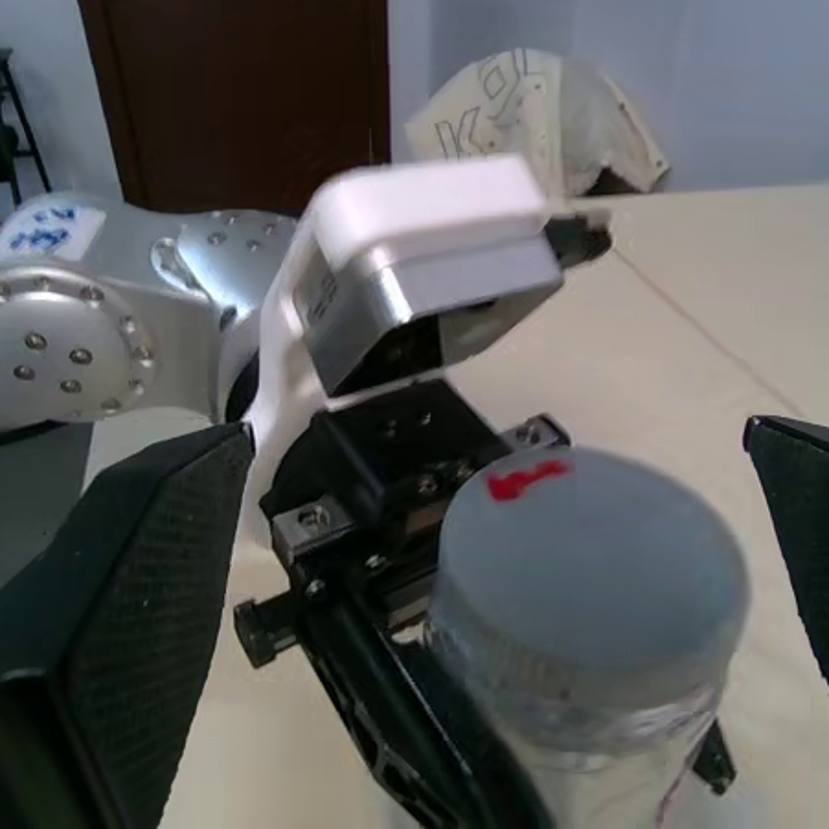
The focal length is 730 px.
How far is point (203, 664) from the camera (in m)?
0.082
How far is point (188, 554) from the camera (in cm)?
7.8
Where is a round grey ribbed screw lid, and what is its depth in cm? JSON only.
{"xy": [537, 625], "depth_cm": 10.1}
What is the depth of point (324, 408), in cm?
15.7
